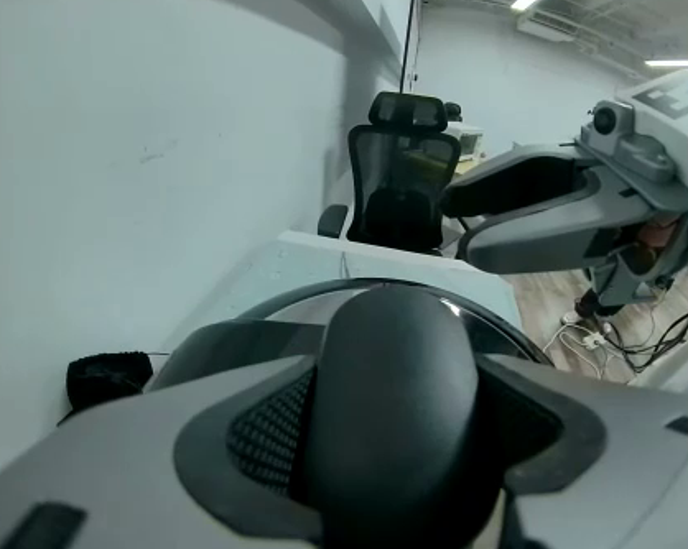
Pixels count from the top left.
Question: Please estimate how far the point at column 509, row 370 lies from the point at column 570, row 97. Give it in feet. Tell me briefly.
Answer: ~19.8 ft

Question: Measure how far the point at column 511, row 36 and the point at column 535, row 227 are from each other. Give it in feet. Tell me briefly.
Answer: 19.1 ft

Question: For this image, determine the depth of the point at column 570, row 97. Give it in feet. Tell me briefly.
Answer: Estimated at 9.1 ft.

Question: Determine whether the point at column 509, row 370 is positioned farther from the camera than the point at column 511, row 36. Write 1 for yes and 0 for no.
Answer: 0

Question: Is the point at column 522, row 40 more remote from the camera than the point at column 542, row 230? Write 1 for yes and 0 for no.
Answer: 1

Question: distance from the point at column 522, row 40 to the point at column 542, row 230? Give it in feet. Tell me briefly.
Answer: About 19.3 ft, straight-line.

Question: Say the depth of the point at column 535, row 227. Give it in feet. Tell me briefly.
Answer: 0.3 ft or so.

